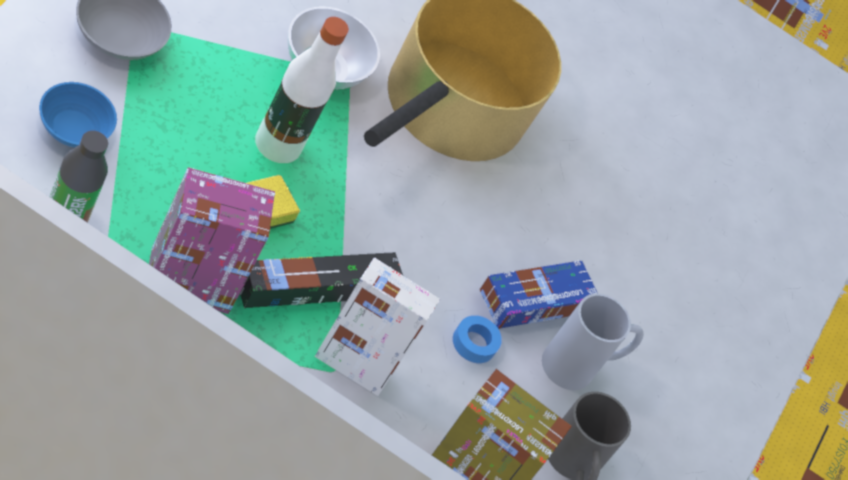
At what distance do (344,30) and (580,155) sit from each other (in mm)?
476

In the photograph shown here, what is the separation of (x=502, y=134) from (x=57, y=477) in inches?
34.84

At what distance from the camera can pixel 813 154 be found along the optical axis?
3005 mm

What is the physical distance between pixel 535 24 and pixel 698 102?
0.31m

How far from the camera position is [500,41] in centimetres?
285.4

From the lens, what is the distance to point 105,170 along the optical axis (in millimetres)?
2413

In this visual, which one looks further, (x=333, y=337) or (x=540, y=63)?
(x=540, y=63)

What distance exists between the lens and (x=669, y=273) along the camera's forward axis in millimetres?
2784

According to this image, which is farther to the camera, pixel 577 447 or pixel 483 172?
pixel 483 172

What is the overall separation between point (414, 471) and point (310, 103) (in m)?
0.85

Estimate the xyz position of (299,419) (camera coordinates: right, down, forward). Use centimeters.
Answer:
(-10.6, 15.2, 182.9)

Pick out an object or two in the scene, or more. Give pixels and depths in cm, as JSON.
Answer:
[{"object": "bottle", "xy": [82, 175], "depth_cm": 239.6}]

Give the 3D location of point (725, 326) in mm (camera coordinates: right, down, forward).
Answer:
(387, 111, 2766)

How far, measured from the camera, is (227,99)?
8.818ft

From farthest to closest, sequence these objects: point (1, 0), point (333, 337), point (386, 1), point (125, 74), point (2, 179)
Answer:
1. point (1, 0)
2. point (386, 1)
3. point (125, 74)
4. point (333, 337)
5. point (2, 179)

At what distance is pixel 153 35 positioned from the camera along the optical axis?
8.830 ft

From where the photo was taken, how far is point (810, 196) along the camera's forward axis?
2956mm

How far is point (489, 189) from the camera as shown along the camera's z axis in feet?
9.05
